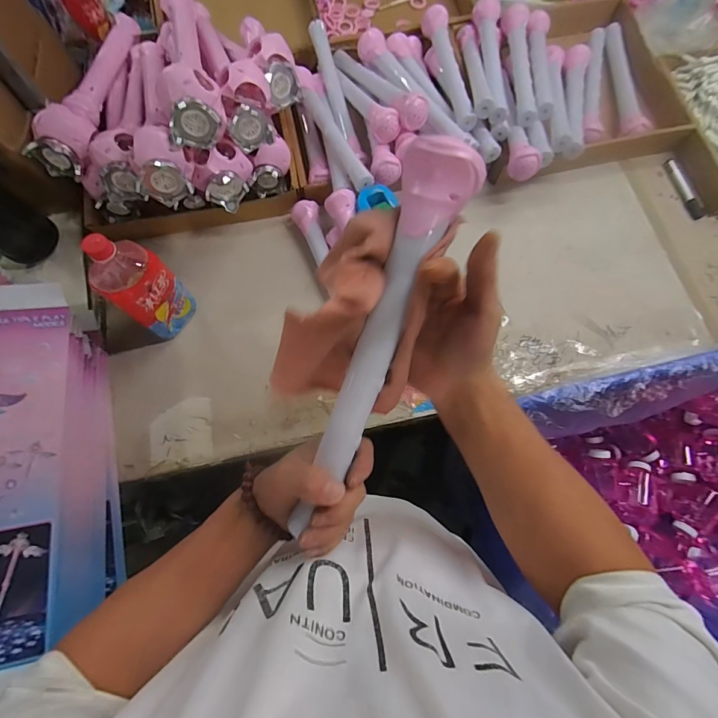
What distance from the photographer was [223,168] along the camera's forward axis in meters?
0.618

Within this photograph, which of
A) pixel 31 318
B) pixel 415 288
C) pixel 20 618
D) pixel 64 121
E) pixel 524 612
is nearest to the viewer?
pixel 415 288

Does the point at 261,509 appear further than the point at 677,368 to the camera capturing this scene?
No

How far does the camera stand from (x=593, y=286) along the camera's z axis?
2.320 feet

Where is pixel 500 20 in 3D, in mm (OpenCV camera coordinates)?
(307, -732, 816)

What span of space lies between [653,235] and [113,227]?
103.6cm

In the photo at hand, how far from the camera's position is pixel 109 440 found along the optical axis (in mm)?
591

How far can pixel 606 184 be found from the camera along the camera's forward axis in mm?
763

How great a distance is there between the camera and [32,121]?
60.6cm

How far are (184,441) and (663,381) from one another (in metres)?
0.728

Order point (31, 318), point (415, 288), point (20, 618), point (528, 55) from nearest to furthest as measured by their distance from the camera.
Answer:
point (415, 288) → point (20, 618) → point (31, 318) → point (528, 55)

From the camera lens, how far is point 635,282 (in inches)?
27.87

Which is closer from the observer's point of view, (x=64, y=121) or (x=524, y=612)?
(x=524, y=612)

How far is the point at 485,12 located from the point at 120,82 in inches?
29.33

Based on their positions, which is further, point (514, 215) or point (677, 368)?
point (514, 215)

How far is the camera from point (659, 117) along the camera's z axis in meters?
0.783

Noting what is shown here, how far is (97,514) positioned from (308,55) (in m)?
0.962

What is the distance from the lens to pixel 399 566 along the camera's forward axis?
0.300m

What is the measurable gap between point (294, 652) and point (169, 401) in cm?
49.2

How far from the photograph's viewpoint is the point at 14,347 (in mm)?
497

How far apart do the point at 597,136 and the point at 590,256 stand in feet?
0.872

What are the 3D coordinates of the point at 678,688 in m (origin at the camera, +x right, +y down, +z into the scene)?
(0.159, 0.164, 0.188)

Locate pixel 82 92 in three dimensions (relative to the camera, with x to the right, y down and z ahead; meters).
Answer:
(-0.475, -0.457, 0.647)
